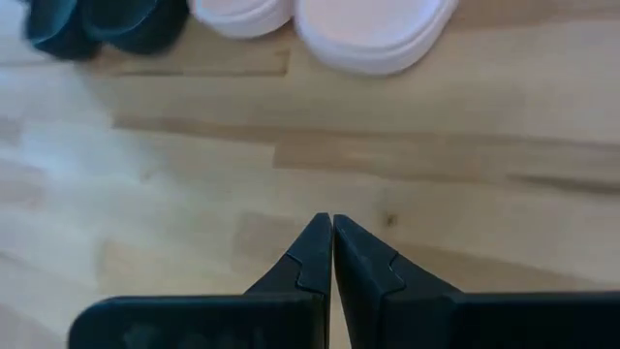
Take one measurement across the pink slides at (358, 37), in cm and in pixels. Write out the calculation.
True span: about 6.9 cm
Edges: (301, 37), (438, 37)
Span in the image = 438 - 301 = 137 px
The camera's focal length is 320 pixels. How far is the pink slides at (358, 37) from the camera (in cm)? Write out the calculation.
Depth = focal length * true span / span in the image = 320 * 6.9 / 137 = 16.1 cm
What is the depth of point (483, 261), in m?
0.149
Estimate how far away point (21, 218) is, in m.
0.296
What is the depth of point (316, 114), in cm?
18.7
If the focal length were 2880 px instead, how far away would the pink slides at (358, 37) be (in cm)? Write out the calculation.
Depth = focal length * true span / span in the image = 2880 * 6.9 / 137 = 145.1 cm
